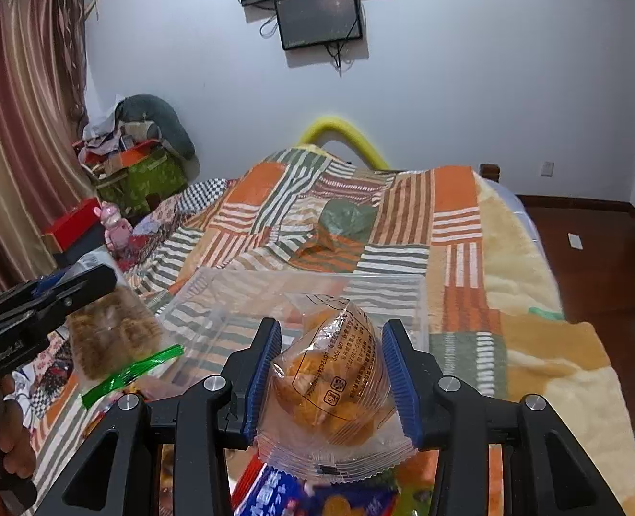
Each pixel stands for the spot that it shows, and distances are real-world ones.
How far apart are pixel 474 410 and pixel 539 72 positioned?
5.766ft

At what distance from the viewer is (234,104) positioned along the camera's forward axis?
4.858 ft

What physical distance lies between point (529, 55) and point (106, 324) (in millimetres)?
1799

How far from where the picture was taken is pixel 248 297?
1.281 feet

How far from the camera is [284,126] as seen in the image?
1527 mm

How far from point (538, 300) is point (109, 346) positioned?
1.714ft

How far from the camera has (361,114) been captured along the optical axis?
1.407m

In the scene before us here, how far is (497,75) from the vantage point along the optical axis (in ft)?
3.555

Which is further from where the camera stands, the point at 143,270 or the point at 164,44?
the point at 164,44

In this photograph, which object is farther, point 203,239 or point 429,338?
point 203,239

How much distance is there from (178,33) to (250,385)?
1.948m

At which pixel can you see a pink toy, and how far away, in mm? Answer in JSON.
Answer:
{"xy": [116, 230], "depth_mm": 974}

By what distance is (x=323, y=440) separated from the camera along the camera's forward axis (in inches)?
3.62

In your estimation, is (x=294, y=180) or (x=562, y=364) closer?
(x=562, y=364)

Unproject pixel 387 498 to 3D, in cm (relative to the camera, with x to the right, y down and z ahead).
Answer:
(4.3, 15.4, 13.9)

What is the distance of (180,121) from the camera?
5.205 feet

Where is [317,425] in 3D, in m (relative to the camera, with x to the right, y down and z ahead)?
(0.000, 0.057, 0.090)

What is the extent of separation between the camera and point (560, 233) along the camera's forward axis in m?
1.220

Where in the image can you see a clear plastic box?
(252, 293)

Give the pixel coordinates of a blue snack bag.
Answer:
(309, 514)
